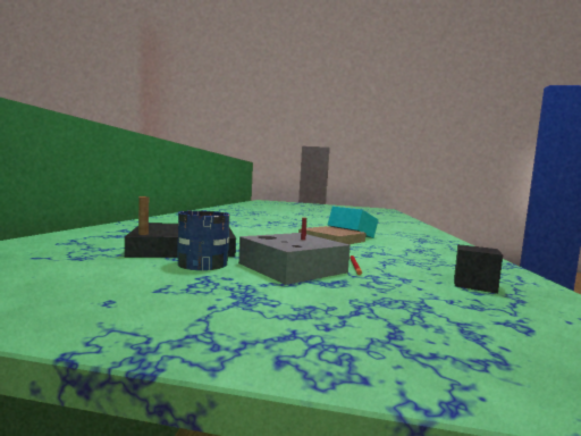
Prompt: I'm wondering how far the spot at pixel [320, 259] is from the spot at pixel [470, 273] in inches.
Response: about 7.3 in

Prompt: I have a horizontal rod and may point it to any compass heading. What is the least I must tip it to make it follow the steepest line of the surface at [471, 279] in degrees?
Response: about 90°

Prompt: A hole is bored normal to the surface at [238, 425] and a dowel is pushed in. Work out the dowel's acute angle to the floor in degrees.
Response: about 0°

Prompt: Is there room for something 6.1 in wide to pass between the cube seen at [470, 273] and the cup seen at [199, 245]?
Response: yep

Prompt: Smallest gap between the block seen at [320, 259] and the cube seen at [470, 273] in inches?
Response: about 5.2 in

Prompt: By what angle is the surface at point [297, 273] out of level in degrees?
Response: about 90°

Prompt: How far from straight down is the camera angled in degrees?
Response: about 84°

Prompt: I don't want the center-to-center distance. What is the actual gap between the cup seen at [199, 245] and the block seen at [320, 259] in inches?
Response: about 0.6 in

